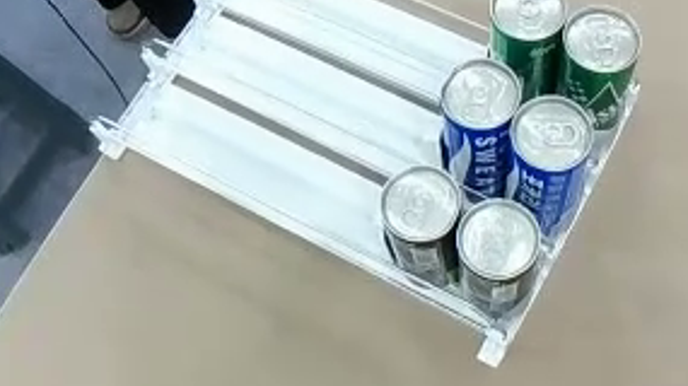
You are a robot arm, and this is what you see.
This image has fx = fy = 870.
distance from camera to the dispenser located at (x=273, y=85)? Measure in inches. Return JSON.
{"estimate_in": 28.4}
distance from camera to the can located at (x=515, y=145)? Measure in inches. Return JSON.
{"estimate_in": 20.6}
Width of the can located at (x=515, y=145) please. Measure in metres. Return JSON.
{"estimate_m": 0.044}
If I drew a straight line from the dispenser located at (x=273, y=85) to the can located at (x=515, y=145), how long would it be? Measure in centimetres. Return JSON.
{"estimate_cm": 26.6}
